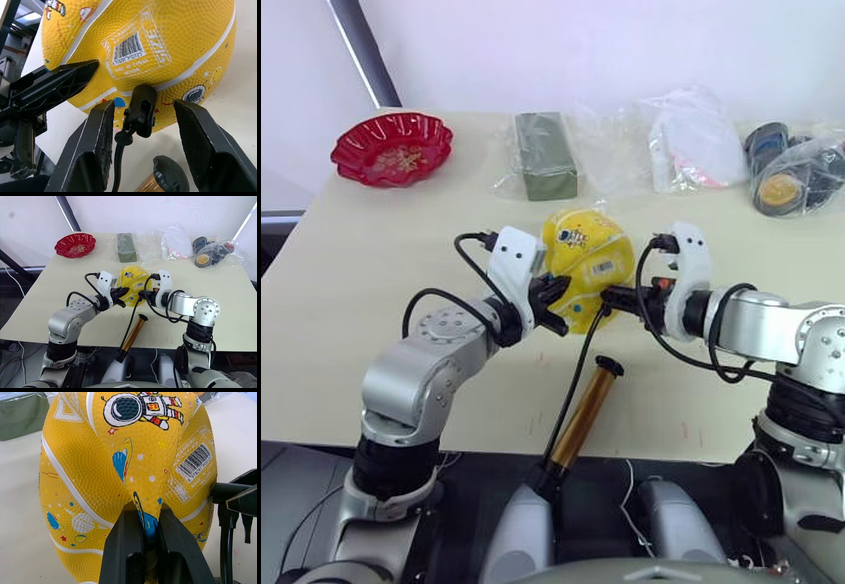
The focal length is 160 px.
[request] Find the distance between the surface at column 100, row 111 and the camera.
[reply] By my estimate, the surface at column 100, row 111 is 3.0 inches from the camera.
[request] The surface at column 117, row 9 is how far from the camera?
[reply] The surface at column 117, row 9 sits 3.7 inches from the camera.
[request] For my depth test, please say which of the surface at column 105, row 67 and the surface at column 253, row 79 is the farther object.
[reply] Between the surface at column 253, row 79 and the surface at column 105, row 67, the one that lies farther from the camera is the surface at column 253, row 79.
[request] For this image, determine the depth of the surface at column 94, row 61.
[reply] The camera is separated from the surface at column 94, row 61 by 5.2 inches.
